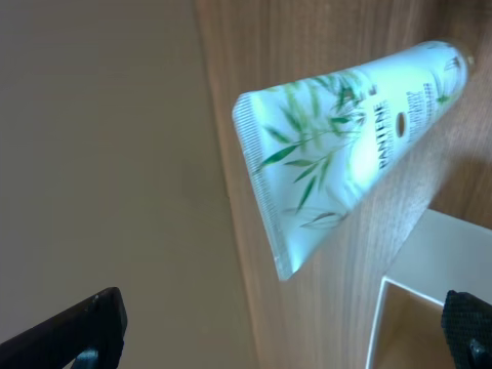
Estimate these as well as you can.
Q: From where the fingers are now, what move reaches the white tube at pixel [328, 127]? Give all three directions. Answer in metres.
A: Right by 0.014 meters, up by 0.037 meters, forward by 0.058 meters
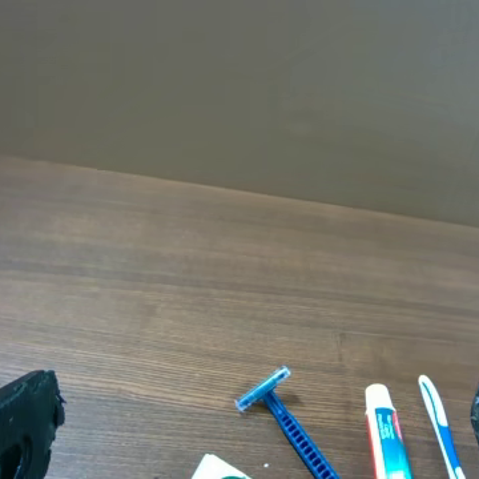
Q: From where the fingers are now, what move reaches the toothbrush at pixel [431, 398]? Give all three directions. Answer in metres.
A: Right by 0.120 meters, down by 0.172 meters, forward by 0.163 meters
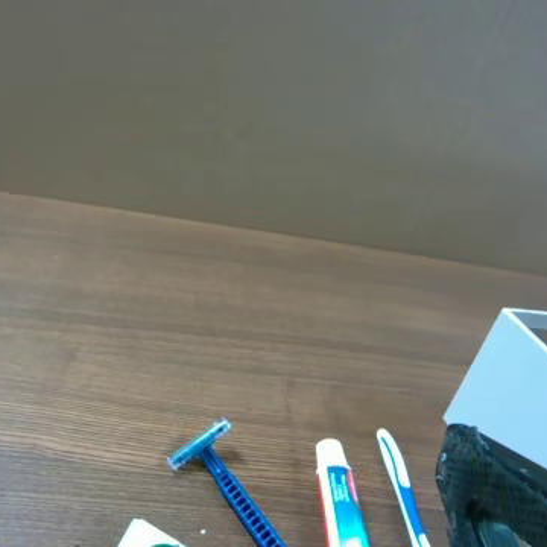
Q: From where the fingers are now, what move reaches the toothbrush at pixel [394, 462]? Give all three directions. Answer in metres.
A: Right by 0.121 meters, down by 0.174 meters, forward by 0.158 meters
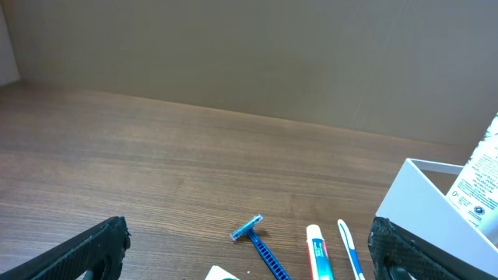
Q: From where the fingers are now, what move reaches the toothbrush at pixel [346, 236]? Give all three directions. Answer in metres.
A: Right by 0.121 meters, down by 0.173 meters, forward by 0.158 meters
